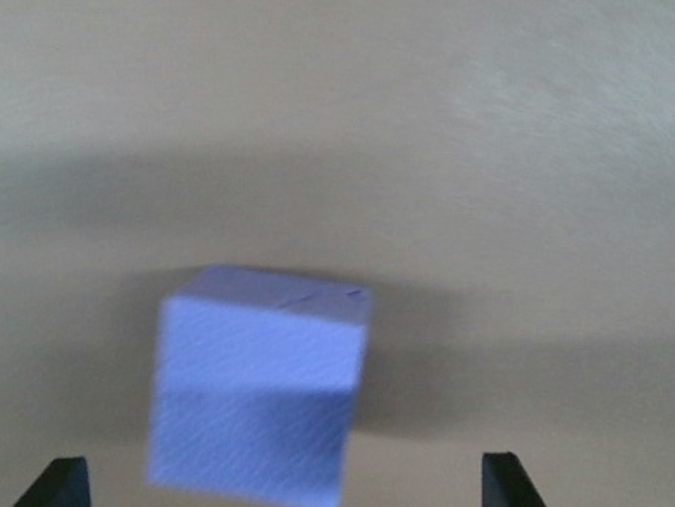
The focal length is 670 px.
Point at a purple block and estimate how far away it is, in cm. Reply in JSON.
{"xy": [260, 388], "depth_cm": 19.7}
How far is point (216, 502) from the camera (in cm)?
26.3
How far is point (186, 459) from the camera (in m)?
0.201
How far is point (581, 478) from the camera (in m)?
0.253
